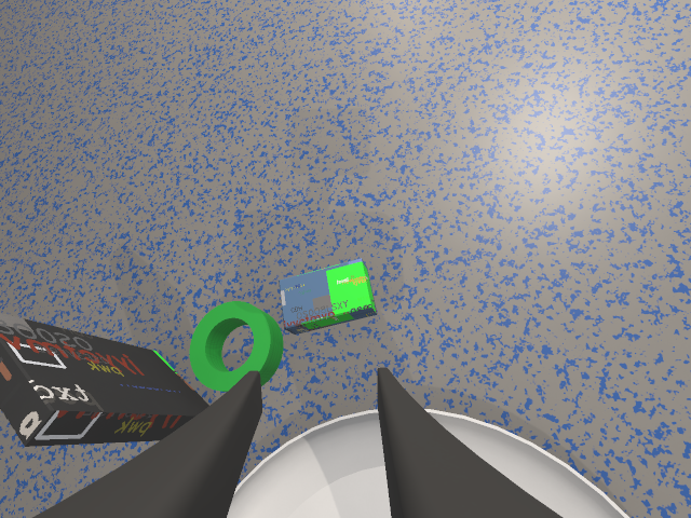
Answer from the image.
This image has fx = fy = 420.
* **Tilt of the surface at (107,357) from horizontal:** 90 deg
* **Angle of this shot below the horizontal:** 63 deg
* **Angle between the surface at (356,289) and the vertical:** 90 deg
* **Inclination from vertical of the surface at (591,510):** 59 deg
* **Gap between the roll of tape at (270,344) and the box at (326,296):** 8 mm
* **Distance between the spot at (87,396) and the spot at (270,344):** 93 mm
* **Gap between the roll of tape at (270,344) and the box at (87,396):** 12 mm
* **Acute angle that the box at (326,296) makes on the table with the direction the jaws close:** 9 deg
